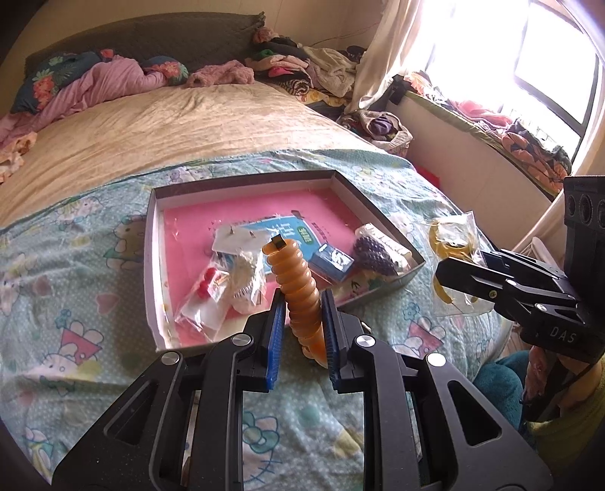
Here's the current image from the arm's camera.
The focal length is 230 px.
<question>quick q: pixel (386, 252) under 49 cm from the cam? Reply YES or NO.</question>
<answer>YES</answer>
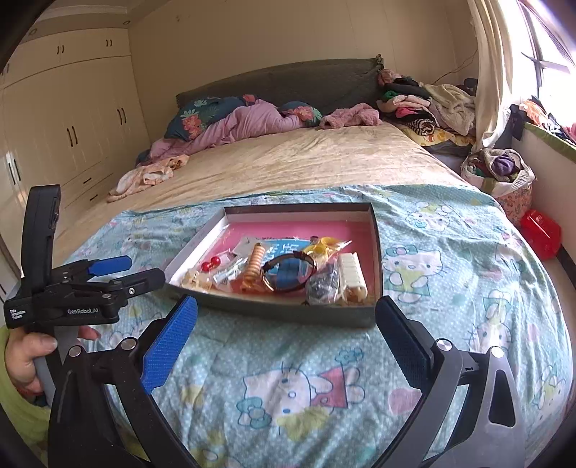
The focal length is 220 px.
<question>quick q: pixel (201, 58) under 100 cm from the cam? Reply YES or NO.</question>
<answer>NO</answer>
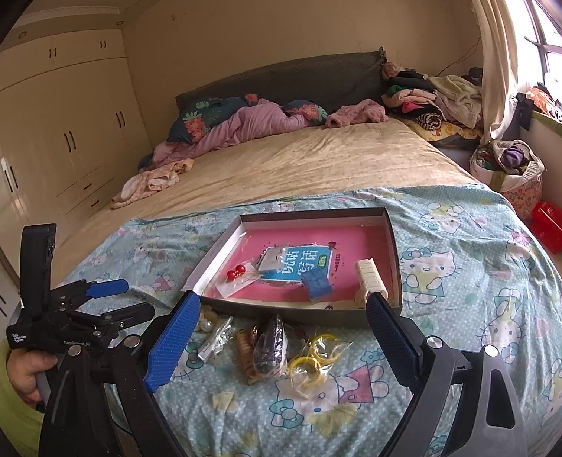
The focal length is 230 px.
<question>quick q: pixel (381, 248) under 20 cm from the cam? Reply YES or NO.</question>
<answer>NO</answer>
